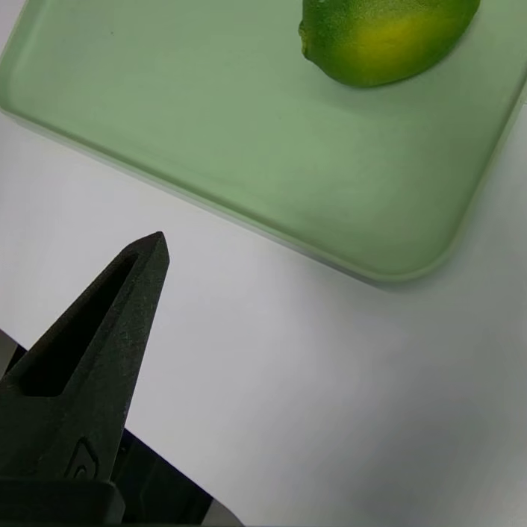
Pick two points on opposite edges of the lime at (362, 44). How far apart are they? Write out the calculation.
Physical size ≈ 7.2 cm
Endpoints: (301, 44), (454, 44)
Size in pixels = 454 − 301 = 153 px
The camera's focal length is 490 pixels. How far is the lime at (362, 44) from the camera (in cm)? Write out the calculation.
Depth = focal length × physical size / size in pixels = 490 × 7.2 / 153 = 23.1 cm
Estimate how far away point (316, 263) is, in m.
0.263
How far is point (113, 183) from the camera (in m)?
0.327
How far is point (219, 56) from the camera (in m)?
0.307
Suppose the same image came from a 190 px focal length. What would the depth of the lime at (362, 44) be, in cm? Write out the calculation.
Depth = focal length × physical size / size in pixels = 190 × 7.2 / 153 = 8.9 cm
